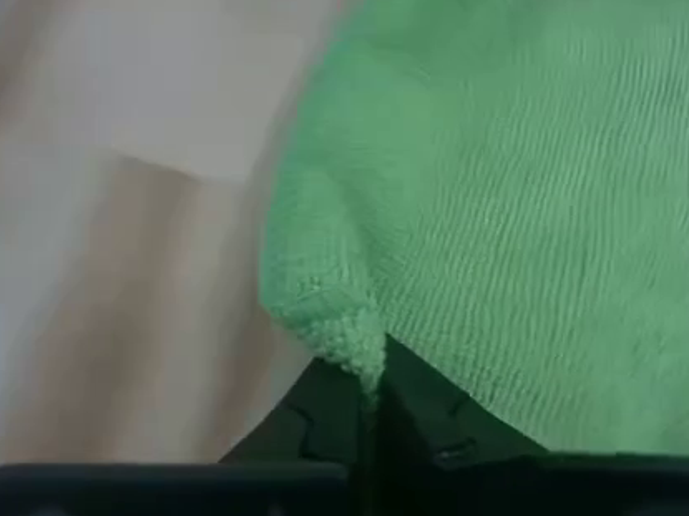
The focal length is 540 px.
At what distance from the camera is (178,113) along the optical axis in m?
0.138

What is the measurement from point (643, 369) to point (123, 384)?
0.384 feet

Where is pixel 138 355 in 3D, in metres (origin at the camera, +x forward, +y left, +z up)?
(0.117, 0.046, -0.022)

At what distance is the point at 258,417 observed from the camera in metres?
0.117

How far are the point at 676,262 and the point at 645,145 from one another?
0.032 meters

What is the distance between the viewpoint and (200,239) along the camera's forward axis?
0.128 metres

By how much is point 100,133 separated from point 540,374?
12.1cm

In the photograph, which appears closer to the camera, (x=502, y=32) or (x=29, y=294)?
(x=29, y=294)

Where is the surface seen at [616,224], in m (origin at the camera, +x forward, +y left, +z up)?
(0.138, -0.066, 0.008)

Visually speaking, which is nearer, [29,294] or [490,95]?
[29,294]

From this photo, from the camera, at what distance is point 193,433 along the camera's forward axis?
11.4 centimetres

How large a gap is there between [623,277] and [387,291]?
0.189ft

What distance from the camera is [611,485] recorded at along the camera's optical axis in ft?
0.120

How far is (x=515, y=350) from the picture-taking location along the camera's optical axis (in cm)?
12.4

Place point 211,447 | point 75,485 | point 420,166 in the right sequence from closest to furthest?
point 75,485
point 211,447
point 420,166

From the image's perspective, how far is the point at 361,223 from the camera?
0.413 feet

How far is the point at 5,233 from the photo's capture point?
12.1 centimetres

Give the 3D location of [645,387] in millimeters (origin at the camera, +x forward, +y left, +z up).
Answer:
(126, -67, -29)

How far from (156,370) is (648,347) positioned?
112mm

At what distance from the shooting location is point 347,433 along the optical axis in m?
0.066

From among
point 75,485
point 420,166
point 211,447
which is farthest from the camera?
point 420,166

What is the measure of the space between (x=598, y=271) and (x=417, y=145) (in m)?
0.053

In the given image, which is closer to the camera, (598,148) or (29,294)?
(29,294)
